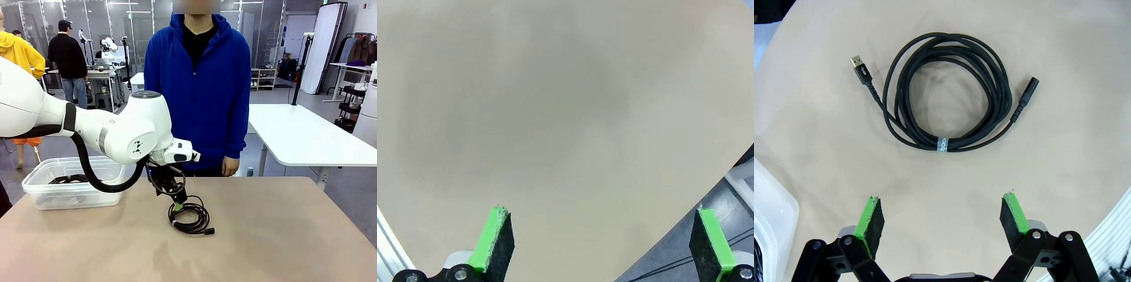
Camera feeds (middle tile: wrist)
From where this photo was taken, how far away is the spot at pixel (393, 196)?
Roughly 13.2 in.
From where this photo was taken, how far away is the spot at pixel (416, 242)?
Roughly 12.8 in.
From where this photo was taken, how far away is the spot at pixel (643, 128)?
Roughly 14.5 in.
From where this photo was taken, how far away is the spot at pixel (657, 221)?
Roughly 13.4 in.
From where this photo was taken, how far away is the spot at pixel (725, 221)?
Roughly 48.3 in.
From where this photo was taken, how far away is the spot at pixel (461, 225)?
Roughly 13.1 in.
